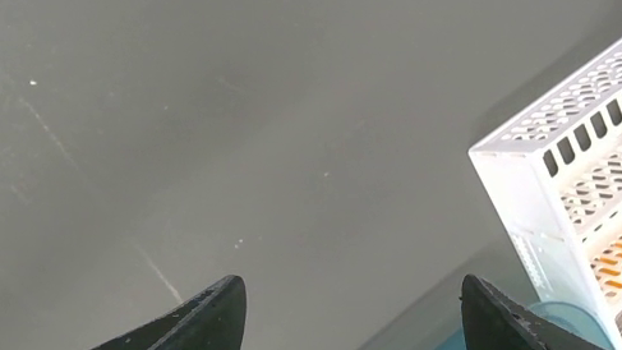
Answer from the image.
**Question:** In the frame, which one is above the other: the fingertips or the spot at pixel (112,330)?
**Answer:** the fingertips

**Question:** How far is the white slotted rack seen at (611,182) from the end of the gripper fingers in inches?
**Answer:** 16.5 inches

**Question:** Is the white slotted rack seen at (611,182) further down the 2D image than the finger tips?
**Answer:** no

